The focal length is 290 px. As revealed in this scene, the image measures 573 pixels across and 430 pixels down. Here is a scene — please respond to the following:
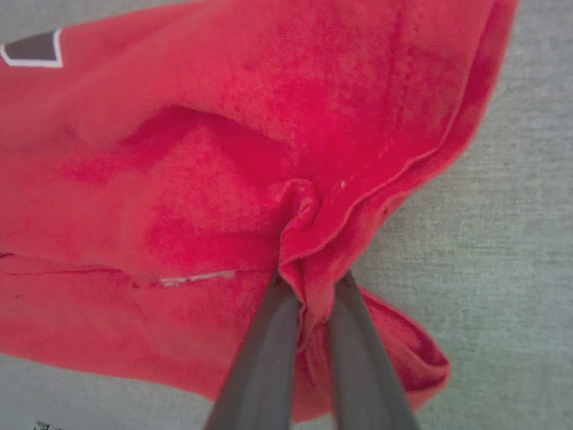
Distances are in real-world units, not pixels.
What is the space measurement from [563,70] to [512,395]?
3.67 inches

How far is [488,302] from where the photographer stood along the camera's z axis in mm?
83

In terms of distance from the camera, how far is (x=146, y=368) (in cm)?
12.6

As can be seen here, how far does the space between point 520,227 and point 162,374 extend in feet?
0.461

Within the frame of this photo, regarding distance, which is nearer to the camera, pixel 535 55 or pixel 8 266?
pixel 535 55

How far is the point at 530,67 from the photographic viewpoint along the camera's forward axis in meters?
0.072

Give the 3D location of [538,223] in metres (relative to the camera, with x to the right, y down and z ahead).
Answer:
(0.069, 0.002, 0.076)

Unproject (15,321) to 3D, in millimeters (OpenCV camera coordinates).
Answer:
(-133, 52, 145)

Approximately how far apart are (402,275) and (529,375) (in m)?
0.047

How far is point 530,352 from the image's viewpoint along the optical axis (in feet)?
0.264

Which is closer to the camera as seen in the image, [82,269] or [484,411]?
[484,411]

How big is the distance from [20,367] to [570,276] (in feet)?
0.818

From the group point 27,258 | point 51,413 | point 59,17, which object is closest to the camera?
point 59,17

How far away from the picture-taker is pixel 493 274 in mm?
82

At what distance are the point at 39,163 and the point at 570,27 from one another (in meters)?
0.191

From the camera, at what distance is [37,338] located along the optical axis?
0.143m

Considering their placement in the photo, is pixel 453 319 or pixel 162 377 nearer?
pixel 453 319

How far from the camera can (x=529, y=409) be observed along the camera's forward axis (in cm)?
8.2

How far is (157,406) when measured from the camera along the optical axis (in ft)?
0.444

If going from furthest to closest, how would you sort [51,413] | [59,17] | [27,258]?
[51,413] > [27,258] > [59,17]

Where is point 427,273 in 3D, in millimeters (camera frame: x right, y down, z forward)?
(44, 18, 88)

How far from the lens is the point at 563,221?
7.4cm

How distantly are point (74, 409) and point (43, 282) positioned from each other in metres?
0.074
